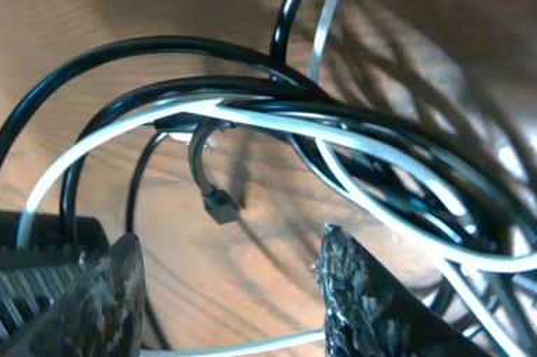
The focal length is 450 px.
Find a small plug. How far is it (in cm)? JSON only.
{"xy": [219, 205], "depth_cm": 19.5}
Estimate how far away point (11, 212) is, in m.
0.13
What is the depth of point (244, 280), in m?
0.21
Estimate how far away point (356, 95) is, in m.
0.13
